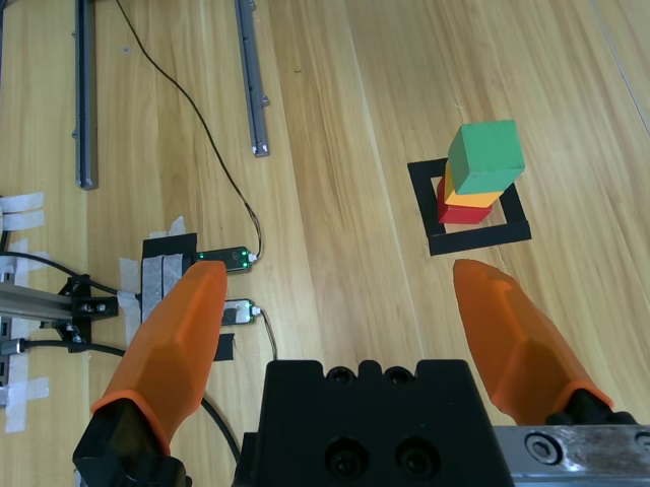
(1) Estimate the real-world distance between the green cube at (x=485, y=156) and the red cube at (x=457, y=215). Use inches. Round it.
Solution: Approx. 4 inches.
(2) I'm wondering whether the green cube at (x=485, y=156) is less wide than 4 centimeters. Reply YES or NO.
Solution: NO.
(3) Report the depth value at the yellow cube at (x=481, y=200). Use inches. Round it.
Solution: Approx. 13 inches.
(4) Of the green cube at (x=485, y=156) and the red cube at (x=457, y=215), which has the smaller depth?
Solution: The green cube.
